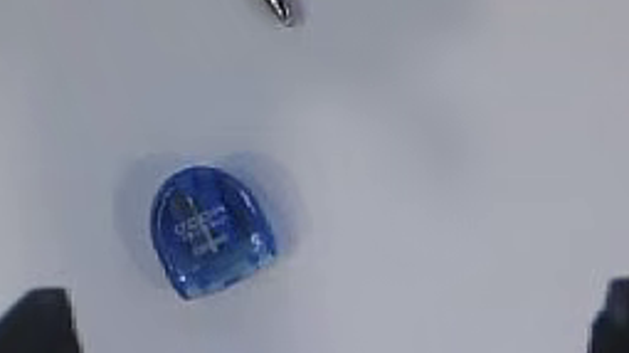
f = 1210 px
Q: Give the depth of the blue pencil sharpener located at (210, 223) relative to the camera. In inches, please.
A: 15.5
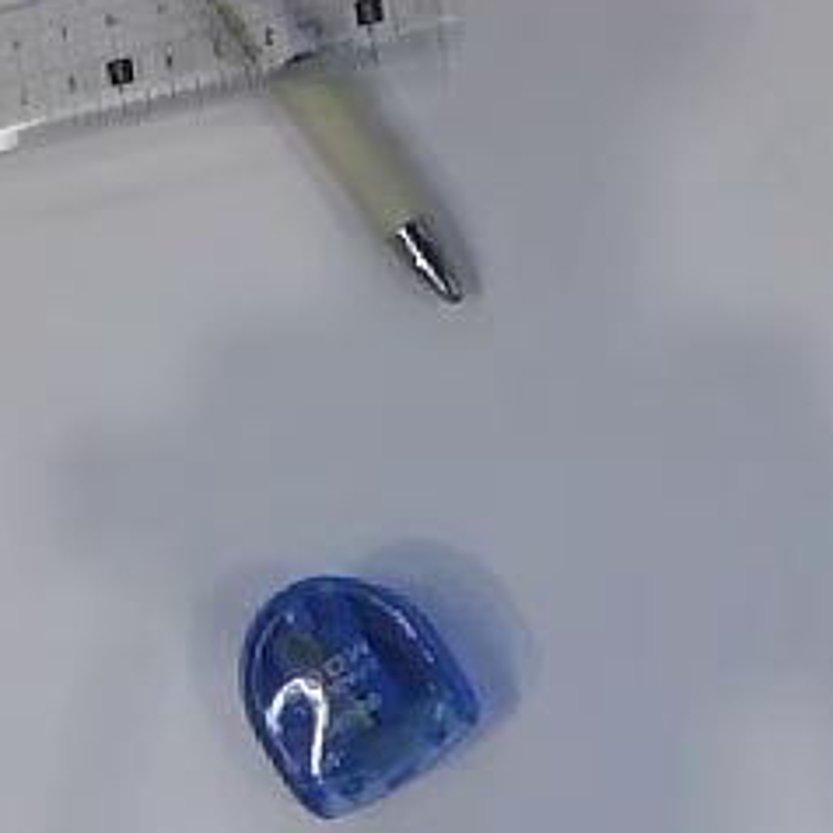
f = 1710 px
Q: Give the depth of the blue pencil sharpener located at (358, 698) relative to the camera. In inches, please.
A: 11.9
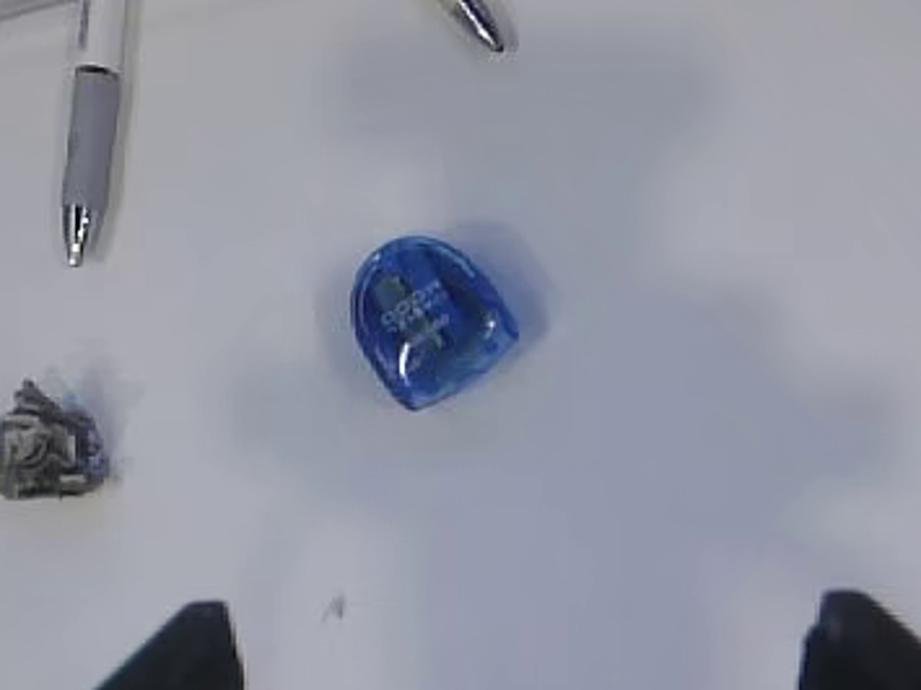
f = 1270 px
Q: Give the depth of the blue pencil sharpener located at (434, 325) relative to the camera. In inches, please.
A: 12.4
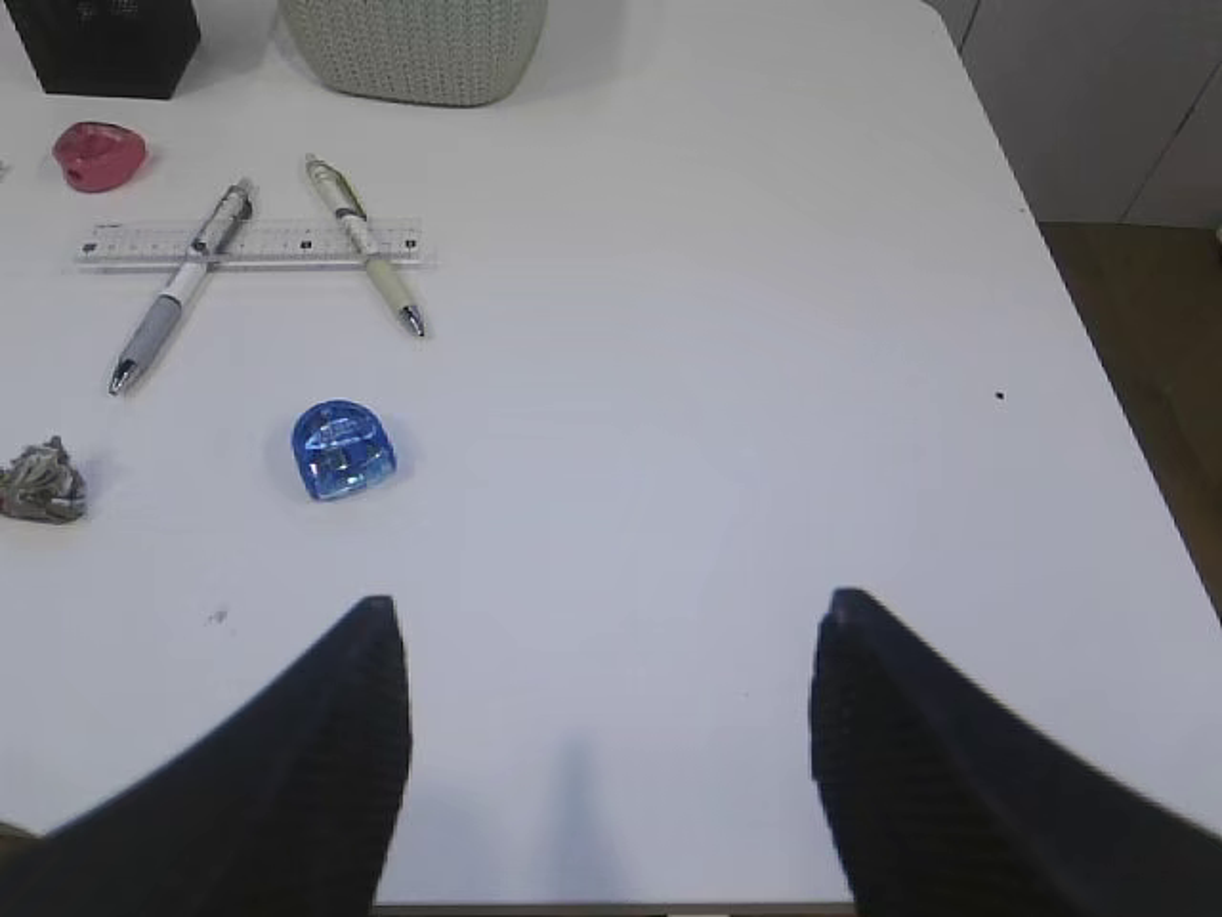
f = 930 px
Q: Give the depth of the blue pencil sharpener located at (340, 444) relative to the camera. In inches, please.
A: 14.9
